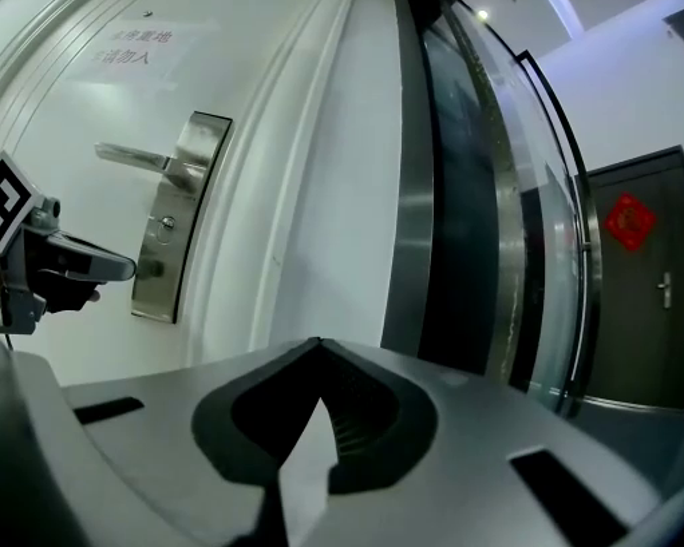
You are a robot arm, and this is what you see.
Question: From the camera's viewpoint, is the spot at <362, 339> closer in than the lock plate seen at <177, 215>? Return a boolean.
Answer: False

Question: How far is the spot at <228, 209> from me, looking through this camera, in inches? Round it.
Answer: The spot at <228, 209> sits about 9 inches away.

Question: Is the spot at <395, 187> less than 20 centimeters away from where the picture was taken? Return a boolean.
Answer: False

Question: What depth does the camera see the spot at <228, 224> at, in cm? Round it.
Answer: Close to 22 centimeters.

